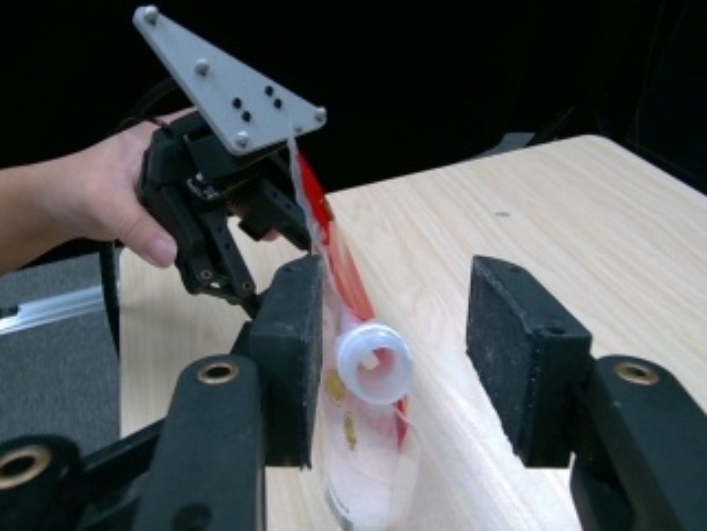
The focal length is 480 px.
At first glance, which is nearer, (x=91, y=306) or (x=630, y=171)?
(x=630, y=171)

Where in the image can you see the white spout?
(374,363)

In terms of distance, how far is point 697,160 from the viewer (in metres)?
1.35

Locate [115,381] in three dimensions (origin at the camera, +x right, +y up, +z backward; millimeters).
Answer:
(-543, -266, -1096)

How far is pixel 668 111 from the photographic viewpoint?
1326 millimetres

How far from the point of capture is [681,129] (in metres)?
1.33

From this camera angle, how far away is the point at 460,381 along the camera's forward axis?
348 millimetres

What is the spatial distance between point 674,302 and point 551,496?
0.21 m

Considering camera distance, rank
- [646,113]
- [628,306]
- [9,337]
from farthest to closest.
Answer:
[646,113]
[9,337]
[628,306]

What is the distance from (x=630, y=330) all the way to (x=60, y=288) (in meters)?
1.38

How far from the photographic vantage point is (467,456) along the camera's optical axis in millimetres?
306

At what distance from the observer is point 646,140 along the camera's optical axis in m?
1.39

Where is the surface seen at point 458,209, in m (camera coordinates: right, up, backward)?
(0.111, 0.060, -0.507)

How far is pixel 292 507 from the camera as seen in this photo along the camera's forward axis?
0.29 meters

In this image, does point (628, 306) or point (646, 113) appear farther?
point (646, 113)

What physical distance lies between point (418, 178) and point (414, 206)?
0.194 ft

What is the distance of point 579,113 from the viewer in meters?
1.39

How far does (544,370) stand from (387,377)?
0.06 m
